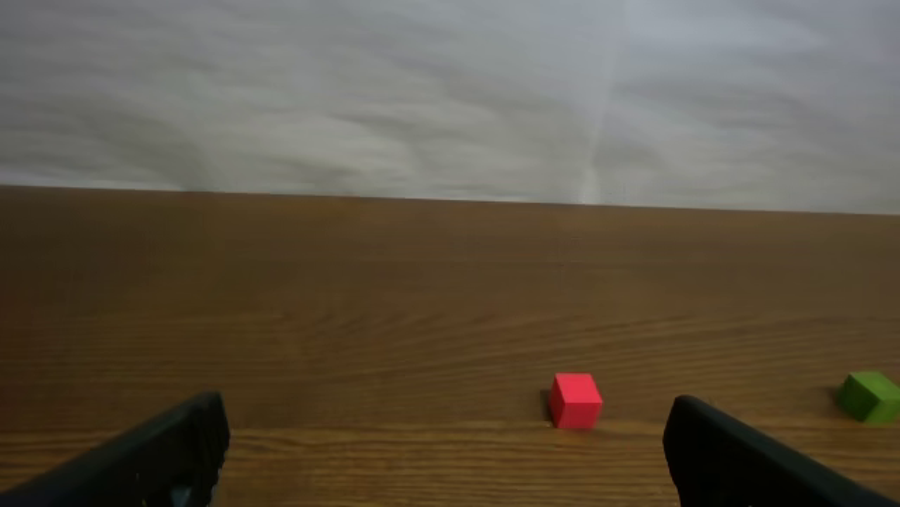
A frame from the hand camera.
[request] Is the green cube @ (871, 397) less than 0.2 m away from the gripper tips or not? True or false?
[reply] False
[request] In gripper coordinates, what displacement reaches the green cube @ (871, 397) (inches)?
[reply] Move the gripper 12.0 in right, 6.6 in down and 7.8 in forward.
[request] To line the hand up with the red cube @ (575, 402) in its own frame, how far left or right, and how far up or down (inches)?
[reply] To center the red cube @ (575, 402) on the tool axis, the gripper moves 3.2 in right and 5.9 in down.
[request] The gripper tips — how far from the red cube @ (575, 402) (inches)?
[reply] Distance is 9.3 in.
